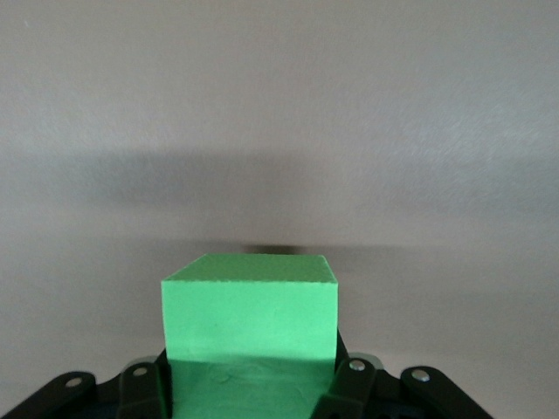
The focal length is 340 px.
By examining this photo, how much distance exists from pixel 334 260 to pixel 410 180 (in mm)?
61

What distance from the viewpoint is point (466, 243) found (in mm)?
185

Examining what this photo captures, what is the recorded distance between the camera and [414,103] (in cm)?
17.7

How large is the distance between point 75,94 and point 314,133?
13.9 cm

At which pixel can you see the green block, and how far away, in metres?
(249,319), 0.110 metres

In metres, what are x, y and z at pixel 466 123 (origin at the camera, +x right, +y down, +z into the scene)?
(0.097, -0.046, 0.176)

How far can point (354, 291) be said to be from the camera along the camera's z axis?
0.195 metres

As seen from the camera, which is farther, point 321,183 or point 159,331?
point 159,331

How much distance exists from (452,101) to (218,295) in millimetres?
153

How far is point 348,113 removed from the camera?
0.180m

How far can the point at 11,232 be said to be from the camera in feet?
0.686

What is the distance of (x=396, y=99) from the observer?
177 millimetres

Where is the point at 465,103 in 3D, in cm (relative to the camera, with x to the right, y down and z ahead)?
(9.5, -5.6, 17.4)

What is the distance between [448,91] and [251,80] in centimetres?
10.4

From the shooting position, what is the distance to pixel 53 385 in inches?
4.08

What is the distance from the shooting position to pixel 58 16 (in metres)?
0.186

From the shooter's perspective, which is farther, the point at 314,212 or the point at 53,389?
the point at 314,212
